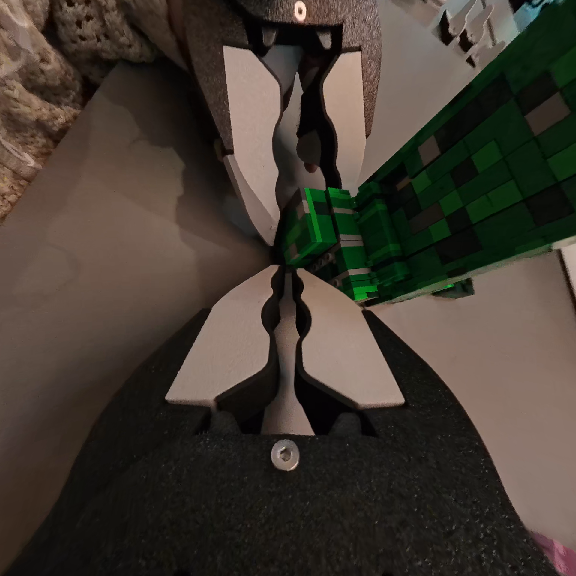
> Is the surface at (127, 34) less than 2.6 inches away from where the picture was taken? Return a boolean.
false
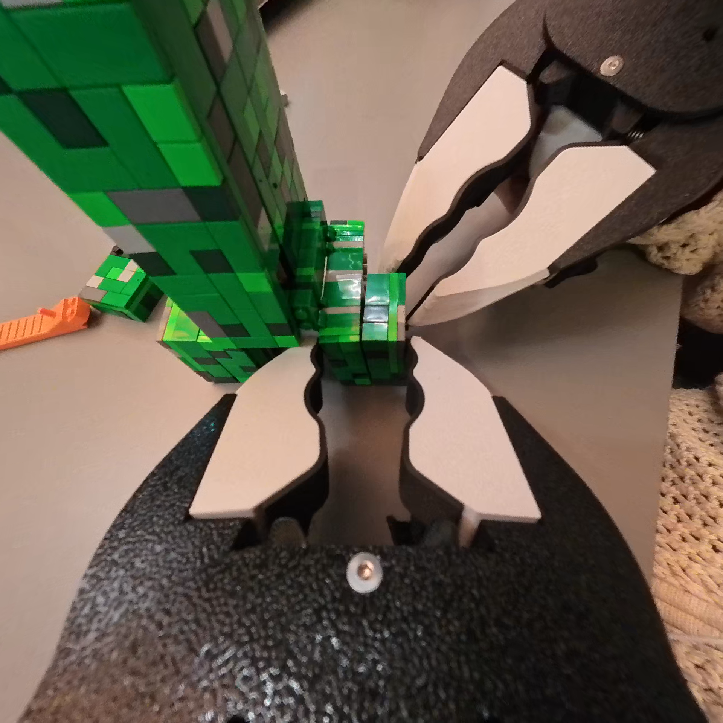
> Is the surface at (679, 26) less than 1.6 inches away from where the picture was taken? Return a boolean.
false
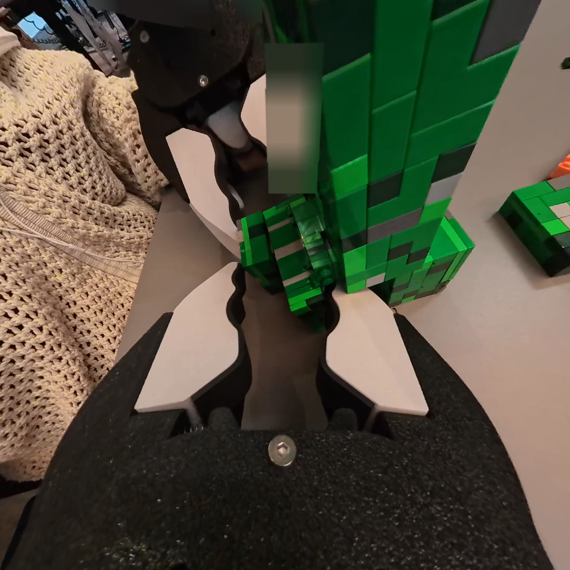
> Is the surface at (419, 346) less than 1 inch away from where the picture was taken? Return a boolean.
false
